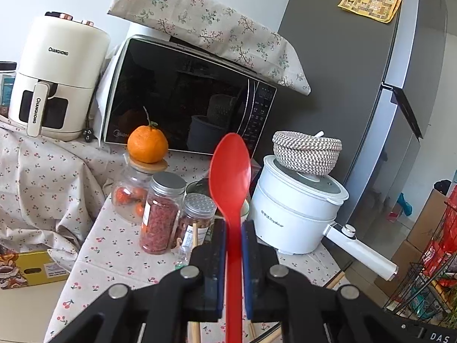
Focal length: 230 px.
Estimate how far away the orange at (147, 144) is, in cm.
43.6
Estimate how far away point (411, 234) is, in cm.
87.5
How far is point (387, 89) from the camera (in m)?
0.550
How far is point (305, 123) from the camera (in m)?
0.785
